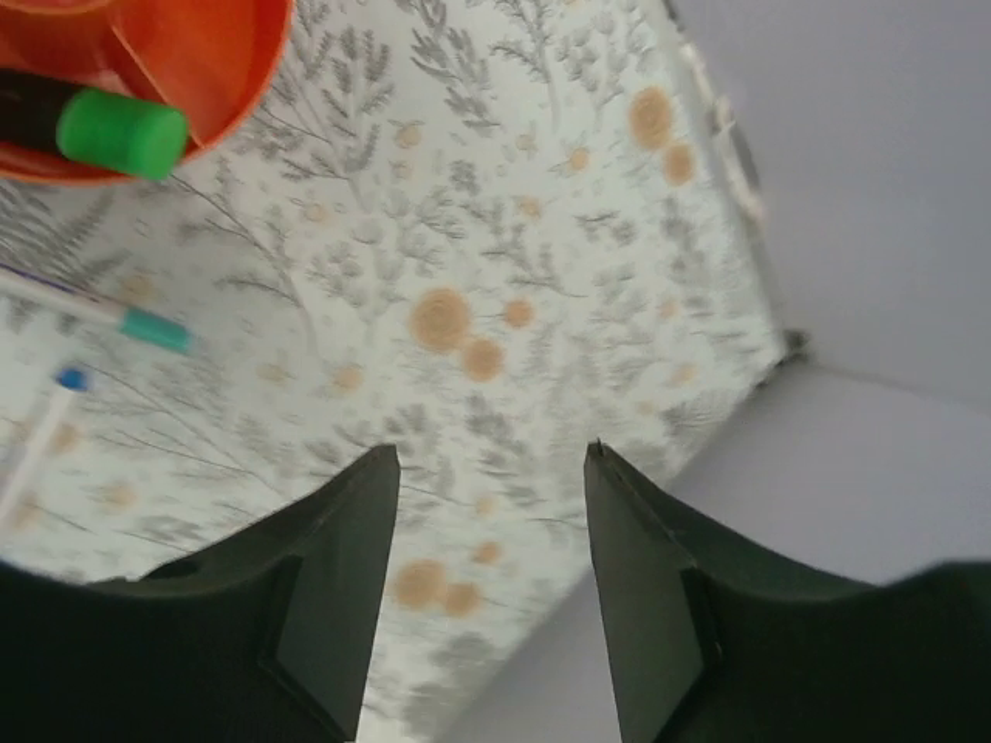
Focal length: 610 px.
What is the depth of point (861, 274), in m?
0.468
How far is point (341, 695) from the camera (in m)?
0.097
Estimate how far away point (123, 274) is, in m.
0.288
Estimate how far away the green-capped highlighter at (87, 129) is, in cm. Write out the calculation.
Real span ~ 2.4 cm
Edges: (80, 161), (97, 90)
Apparent span = sqrt((97 - 80)**2 + (161 - 90)**2) = 73 px
Distance = focal length * real span / apparent span = 610 * 2.4 / 73 = 20.1 cm
